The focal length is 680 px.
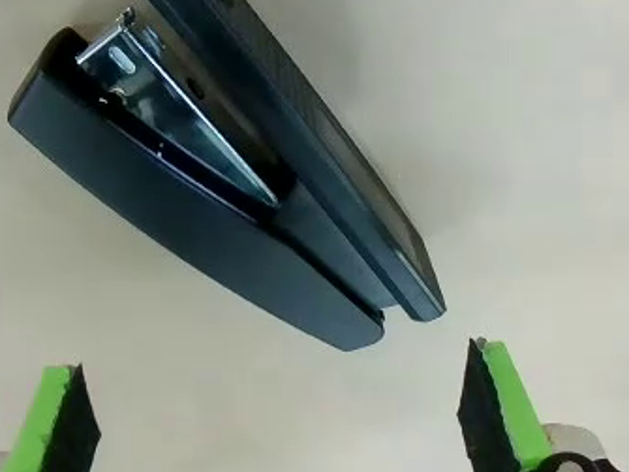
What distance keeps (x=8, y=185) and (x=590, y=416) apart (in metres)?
0.250

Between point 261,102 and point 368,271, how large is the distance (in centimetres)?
5.6

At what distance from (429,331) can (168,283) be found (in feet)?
0.298

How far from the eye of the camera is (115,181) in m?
0.148

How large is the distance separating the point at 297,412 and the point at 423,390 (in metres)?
0.047

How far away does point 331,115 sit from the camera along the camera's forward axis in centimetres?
17.2

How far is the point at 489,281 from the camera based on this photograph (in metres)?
0.222

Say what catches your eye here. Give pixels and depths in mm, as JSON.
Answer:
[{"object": "stapler", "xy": [222, 185], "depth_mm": 156}]

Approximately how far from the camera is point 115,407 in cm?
23.2

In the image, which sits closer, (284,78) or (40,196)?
(284,78)

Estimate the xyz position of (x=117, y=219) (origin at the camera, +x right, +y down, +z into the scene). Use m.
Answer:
(-0.056, -0.005, 0.188)

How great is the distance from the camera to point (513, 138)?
0.629 ft

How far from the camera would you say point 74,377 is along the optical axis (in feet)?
0.421

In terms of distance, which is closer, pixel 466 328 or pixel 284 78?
pixel 284 78

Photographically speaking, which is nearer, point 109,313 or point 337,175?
point 337,175

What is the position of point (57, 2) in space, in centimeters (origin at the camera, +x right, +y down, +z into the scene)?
(-6.2, -5.7, 15.0)

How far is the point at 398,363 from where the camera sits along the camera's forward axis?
0.238 m

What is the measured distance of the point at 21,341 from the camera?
0.209 m
